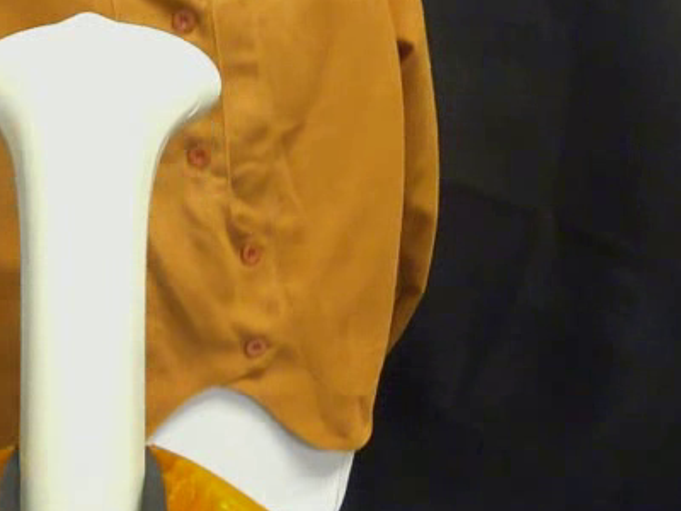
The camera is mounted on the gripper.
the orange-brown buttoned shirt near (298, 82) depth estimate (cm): 39
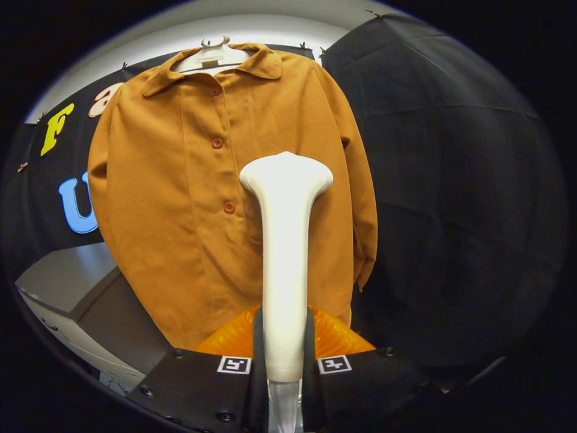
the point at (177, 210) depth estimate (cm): 23
